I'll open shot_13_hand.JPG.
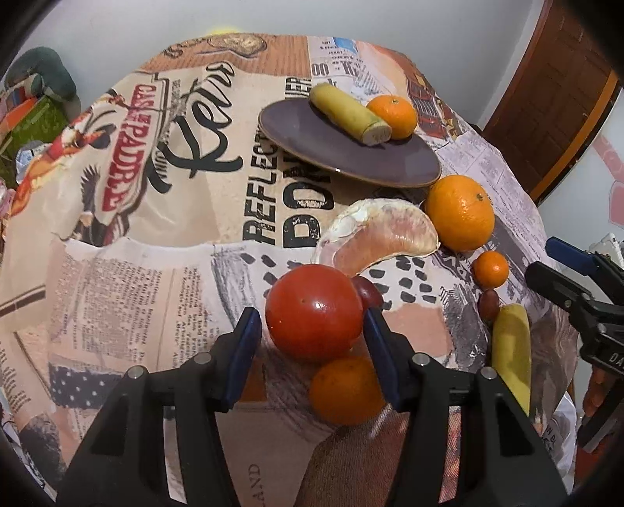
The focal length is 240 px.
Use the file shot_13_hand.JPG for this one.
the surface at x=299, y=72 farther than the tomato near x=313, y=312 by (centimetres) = 23.6
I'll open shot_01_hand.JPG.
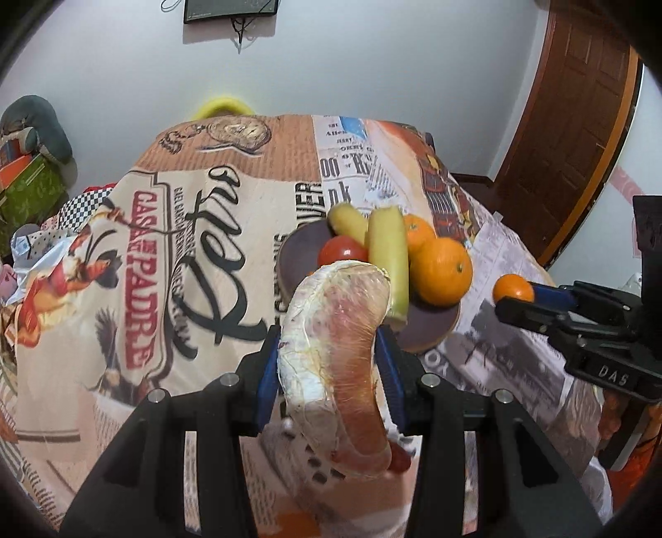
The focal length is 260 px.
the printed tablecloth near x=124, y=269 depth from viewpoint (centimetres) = 19.8
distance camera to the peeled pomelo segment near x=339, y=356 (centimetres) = 10.0
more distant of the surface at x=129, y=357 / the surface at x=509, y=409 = surface at x=129, y=357
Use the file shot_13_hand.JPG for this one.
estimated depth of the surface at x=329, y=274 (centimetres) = 11.2
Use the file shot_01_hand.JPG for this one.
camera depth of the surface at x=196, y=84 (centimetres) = 80.3
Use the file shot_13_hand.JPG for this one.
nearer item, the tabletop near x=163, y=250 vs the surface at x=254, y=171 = tabletop near x=163, y=250
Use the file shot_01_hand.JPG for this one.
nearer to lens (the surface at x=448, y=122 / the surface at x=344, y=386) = surface at x=344, y=386
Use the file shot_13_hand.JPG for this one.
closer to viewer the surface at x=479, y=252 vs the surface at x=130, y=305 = surface at x=130, y=305
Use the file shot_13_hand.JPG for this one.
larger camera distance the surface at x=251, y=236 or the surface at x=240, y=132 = surface at x=240, y=132
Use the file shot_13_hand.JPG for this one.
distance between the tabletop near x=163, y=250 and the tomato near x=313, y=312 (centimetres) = 11.7
